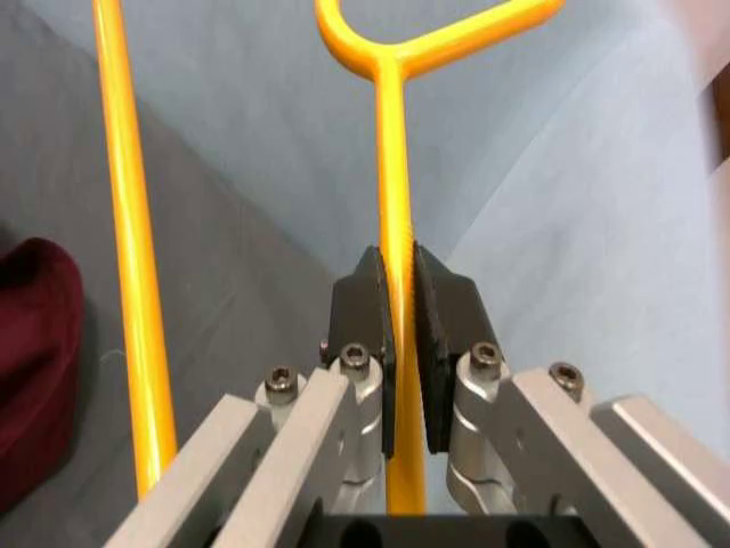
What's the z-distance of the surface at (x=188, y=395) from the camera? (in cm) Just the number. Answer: 27.0
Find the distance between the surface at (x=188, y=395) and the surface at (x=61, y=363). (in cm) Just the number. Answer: 7.9
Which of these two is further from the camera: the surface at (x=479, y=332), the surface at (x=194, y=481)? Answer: surface at (x=479, y=332)
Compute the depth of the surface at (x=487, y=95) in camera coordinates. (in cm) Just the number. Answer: 37.0
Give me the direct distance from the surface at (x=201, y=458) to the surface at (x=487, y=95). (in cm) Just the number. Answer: 37.7
